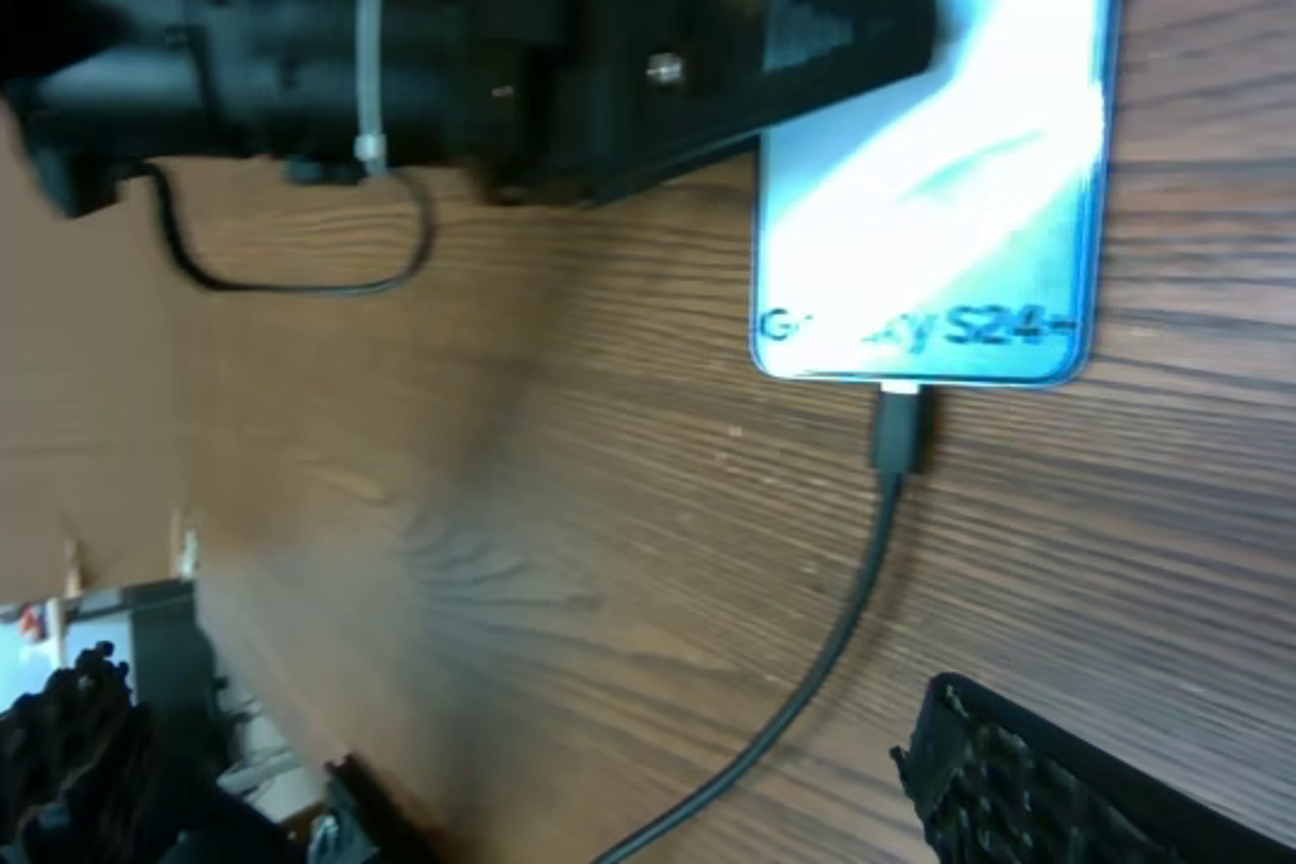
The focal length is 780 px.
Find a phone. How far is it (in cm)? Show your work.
Position in the image: (930, 188)
Endpoints: (761, 180), (1103, 196)
Apparent size = √((1103 - 761)² + (196 - 180)²) = 342 px
Real size ≈ 8.5 cm
Distance from the camera = focal length × real size / apparent size = 780 × 8.5 / 342 = 19.4 cm
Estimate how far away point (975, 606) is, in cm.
19.9
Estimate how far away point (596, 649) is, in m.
0.319
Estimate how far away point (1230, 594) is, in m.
0.159
